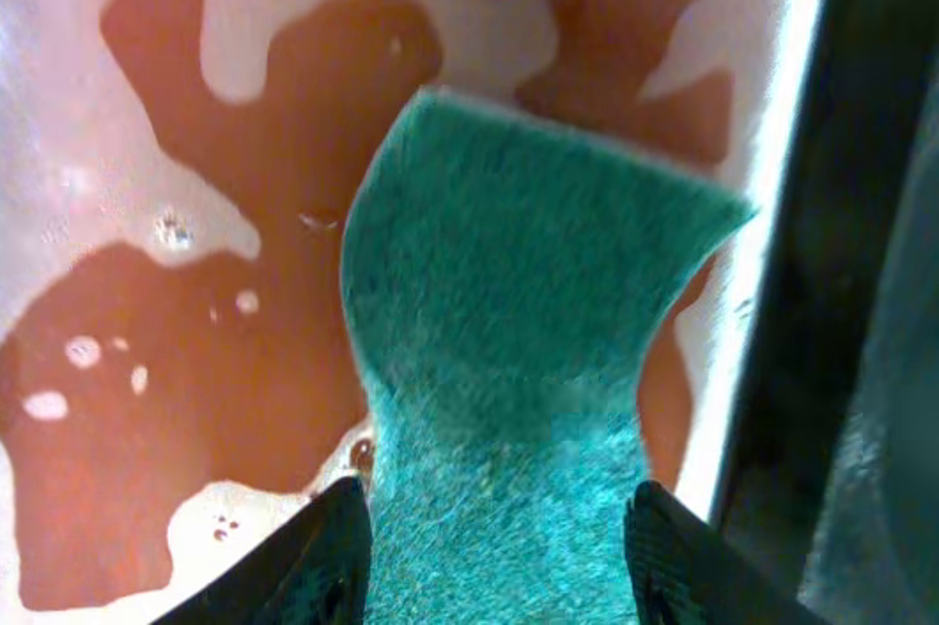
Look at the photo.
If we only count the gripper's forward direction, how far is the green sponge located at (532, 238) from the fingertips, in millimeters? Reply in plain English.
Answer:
The axial distance from the jaws to the green sponge located at (532, 238) is 38 millimeters.
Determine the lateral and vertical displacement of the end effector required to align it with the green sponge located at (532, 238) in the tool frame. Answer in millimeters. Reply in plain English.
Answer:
To center the green sponge located at (532, 238) on the tool axis, the gripper moves 7 millimeters to the right and 34 millimeters up.
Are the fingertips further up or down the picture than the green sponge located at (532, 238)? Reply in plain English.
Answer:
In the picture, the fingertips appear further down.
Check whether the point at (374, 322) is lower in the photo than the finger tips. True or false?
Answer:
False.
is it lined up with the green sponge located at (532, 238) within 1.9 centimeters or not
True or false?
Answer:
false
